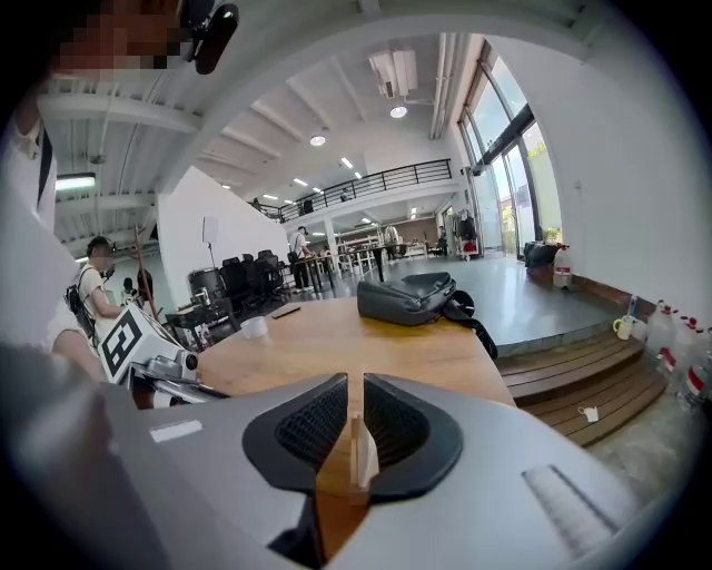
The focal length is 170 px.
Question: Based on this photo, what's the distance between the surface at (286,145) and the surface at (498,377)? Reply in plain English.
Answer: Measured in 3D, the distance from the surface at (286,145) to the surface at (498,377) is 6.72 metres.

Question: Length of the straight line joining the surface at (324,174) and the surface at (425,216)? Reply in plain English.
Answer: Going straight from the surface at (324,174) to the surface at (425,216) covers 3.90 metres.

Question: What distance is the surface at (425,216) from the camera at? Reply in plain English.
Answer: From the viewpoint of this photo, the surface at (425,216) is 5.51 metres away.

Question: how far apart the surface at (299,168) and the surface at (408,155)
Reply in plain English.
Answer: As the crow flies, the surface at (299,168) to the surface at (408,155) is 3.75 metres.

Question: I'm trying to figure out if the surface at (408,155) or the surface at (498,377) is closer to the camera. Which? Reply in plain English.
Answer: When the surface at (408,155) and the surface at (498,377) are compared by distance to the camera, the closer is the surface at (498,377).

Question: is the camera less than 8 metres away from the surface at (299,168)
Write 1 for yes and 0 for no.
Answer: 1

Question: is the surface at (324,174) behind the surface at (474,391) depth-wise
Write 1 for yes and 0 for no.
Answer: 1

